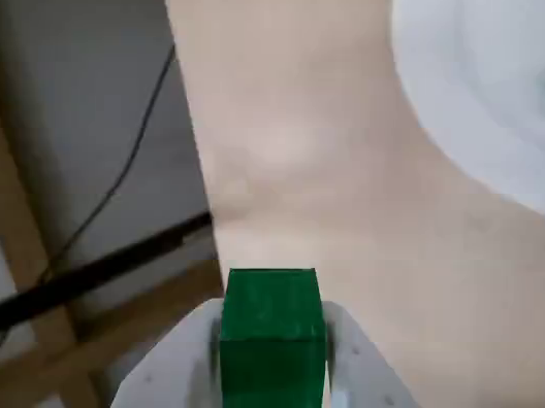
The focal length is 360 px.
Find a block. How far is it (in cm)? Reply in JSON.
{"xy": [271, 345], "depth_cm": 9.1}
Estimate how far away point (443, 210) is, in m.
0.207
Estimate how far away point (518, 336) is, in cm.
19.8
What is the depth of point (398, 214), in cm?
22.8
